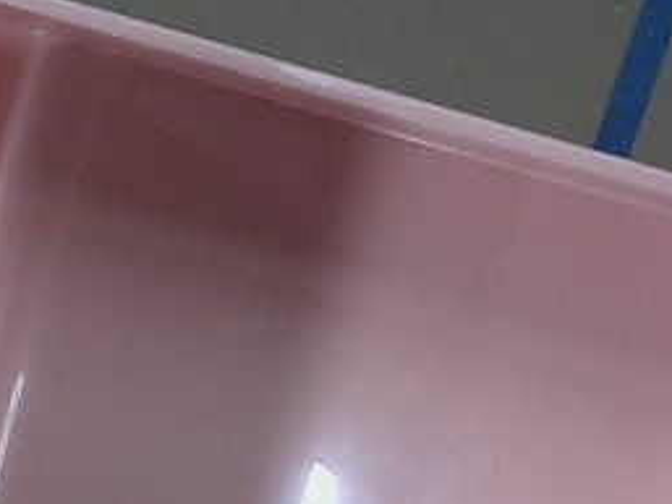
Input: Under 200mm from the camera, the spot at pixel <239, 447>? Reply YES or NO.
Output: NO
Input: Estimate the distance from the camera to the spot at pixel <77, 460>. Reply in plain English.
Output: 341mm.
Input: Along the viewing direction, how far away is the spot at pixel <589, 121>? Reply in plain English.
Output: The spot at pixel <589, 121> sits about 321mm away.
